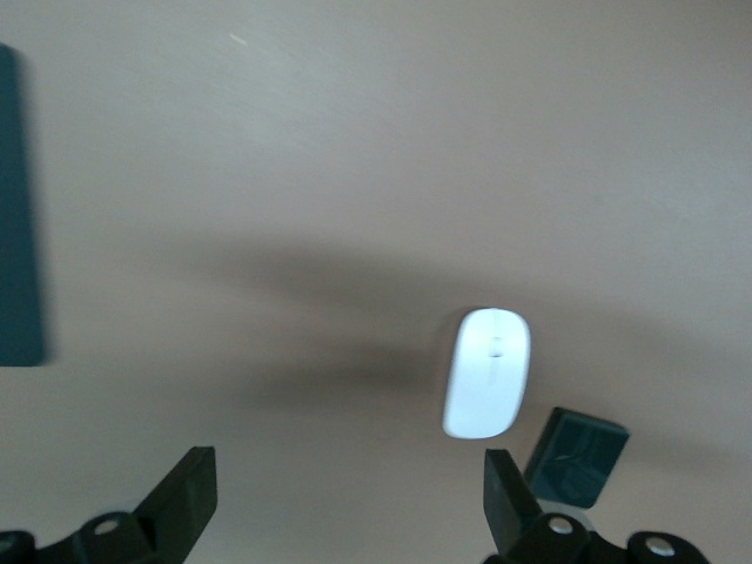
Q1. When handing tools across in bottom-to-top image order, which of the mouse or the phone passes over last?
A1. The mouse

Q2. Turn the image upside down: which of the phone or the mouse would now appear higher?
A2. The phone

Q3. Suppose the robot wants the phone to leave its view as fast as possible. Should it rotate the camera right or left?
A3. Left

